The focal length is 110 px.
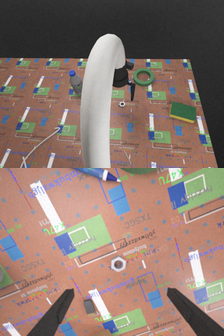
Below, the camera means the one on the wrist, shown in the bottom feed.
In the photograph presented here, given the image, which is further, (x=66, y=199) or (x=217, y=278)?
(x=217, y=278)

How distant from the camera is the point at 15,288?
0.732ft

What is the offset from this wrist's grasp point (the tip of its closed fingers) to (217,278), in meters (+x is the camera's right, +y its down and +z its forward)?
(0.208, 0.008, 0.102)

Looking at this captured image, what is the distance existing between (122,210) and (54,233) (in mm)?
128

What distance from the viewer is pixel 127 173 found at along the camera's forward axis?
0.17 meters

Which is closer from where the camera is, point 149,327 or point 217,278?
point 217,278

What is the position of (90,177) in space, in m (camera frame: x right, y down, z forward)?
(-0.034, -0.118, 0.174)

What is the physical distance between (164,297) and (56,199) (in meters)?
0.28

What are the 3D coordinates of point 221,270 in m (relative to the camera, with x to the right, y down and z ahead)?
(0.222, 0.038, 0.223)

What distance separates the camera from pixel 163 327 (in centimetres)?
25.9

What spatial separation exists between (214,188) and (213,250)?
108 mm

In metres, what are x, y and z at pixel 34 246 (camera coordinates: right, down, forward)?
(-0.142, -0.010, 0.201)

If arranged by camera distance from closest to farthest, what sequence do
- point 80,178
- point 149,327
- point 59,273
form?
point 80,178 → point 59,273 → point 149,327

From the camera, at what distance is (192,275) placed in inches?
8.84

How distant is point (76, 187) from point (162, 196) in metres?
0.14

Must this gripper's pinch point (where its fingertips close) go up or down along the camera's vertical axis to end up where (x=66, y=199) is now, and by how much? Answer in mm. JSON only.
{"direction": "up", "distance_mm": 133}

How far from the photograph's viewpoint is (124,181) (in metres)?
0.18

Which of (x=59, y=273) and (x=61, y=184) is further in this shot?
(x=59, y=273)

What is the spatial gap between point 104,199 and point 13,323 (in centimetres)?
33.0

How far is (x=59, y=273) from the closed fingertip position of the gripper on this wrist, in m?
0.14

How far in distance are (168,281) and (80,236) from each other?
0.647ft

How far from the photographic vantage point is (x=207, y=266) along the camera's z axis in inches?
8.65

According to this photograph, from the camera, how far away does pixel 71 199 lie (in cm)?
18.2

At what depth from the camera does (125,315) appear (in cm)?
24.7

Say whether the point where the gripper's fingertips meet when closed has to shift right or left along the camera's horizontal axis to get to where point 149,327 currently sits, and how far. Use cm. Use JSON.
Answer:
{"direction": "right", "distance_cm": 7.8}

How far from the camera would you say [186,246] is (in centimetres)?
20.8

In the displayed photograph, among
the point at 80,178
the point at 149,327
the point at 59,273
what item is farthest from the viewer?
the point at 149,327
